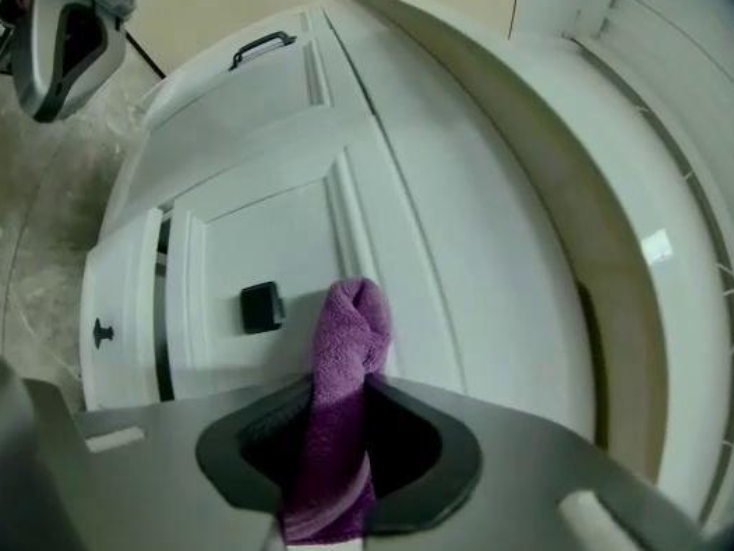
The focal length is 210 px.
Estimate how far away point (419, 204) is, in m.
0.13
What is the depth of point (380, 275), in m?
0.12
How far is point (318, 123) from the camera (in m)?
0.17
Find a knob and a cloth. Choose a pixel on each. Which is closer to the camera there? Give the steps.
Knob: at (261, 306), depth ≈ 12.3 cm
Cloth: at (342, 406), depth ≈ 8.4 cm
Depths: 8.4 < 12.3
Answer: cloth
